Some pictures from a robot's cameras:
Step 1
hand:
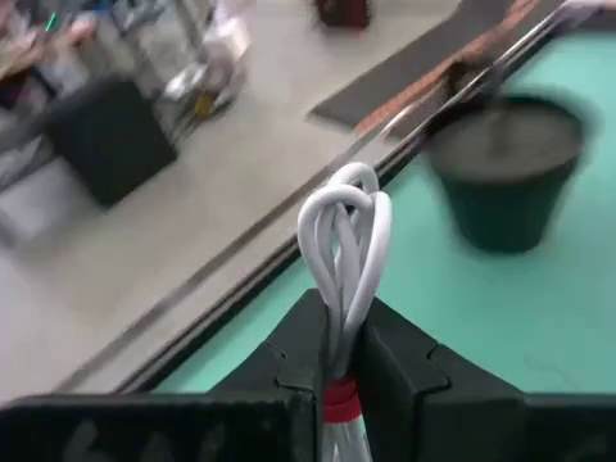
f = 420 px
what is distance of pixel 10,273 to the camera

About 2.11 m

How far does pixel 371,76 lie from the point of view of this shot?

About 2.58 m

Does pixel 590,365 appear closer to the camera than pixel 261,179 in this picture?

Yes

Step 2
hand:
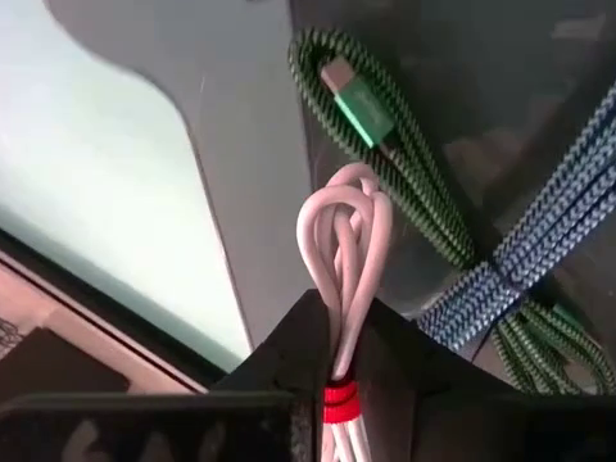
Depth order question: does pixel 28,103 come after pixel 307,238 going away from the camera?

Yes

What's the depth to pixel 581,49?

About 0.11 m

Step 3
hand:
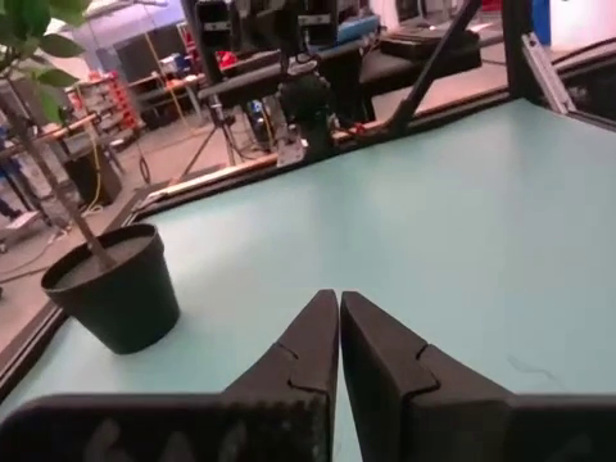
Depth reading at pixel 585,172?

About 0.45 m

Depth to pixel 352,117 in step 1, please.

About 2.29 m

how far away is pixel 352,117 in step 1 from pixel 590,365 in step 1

About 2.15 m

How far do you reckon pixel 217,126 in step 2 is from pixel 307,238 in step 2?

About 0.08 m

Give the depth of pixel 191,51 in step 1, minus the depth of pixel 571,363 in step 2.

3.17 m

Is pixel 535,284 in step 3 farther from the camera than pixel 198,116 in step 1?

No

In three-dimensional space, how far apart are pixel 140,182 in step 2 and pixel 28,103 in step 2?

About 0.06 m

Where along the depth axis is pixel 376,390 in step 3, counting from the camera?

About 0.07 m

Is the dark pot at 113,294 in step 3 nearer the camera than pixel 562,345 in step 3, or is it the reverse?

Pixel 562,345 in step 3

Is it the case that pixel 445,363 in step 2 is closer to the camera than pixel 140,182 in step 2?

Yes

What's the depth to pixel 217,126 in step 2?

About 0.16 m

